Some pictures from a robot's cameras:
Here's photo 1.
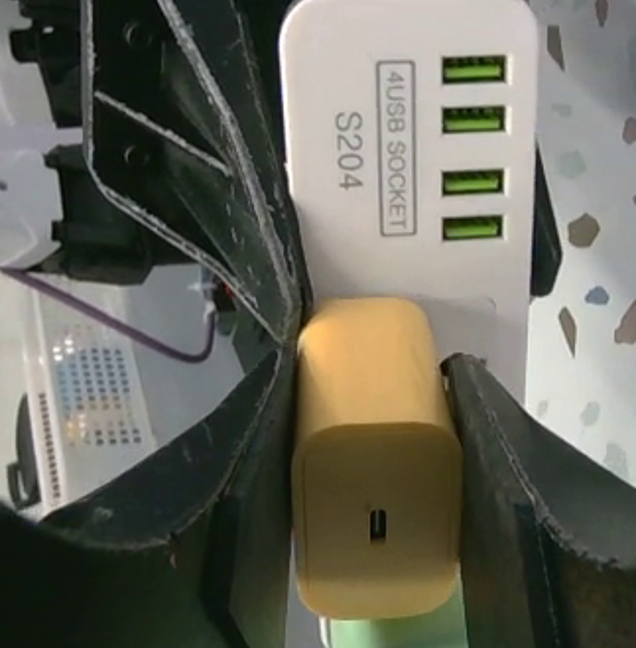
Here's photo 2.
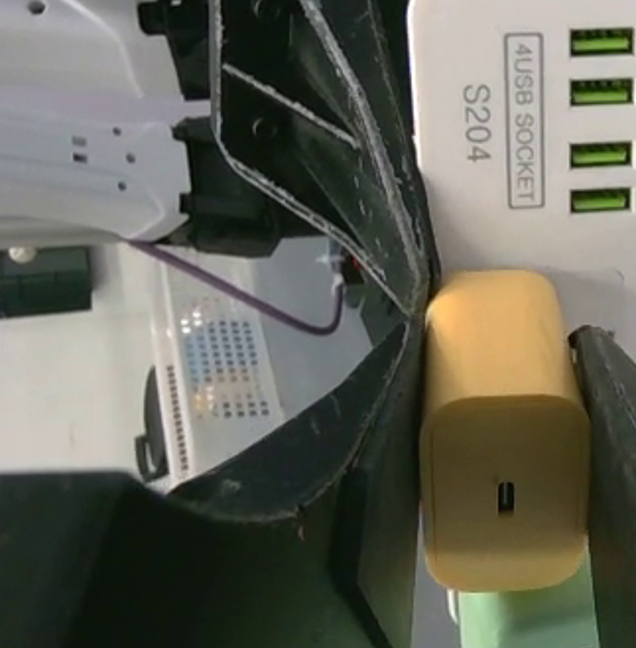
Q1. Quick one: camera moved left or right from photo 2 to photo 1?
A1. right

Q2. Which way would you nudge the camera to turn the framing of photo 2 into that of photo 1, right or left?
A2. right

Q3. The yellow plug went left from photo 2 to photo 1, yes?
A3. yes

